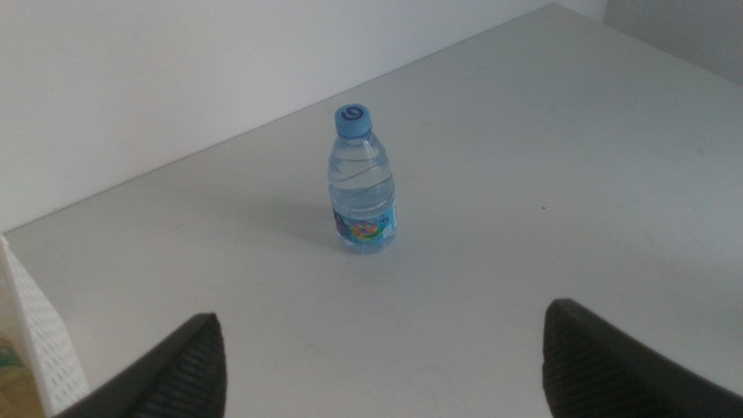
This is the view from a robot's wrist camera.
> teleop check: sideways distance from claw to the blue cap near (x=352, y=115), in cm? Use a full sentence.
The left-right offset of the blue cap near (x=352, y=115) with respect to the end effector is 2.0 centimeters left.
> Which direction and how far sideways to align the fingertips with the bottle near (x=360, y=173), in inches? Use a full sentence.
I need to move sideways to line up with the bottle near (x=360, y=173), and the move is 0.6 inches left.
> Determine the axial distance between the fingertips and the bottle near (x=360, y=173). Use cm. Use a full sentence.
The along-axis distance from the fingertips to the bottle near (x=360, y=173) works out to 35.4 centimeters.
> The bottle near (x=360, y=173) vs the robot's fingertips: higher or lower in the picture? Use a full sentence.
The bottle near (x=360, y=173) is higher in the picture.
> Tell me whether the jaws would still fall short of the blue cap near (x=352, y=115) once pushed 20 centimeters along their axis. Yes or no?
yes
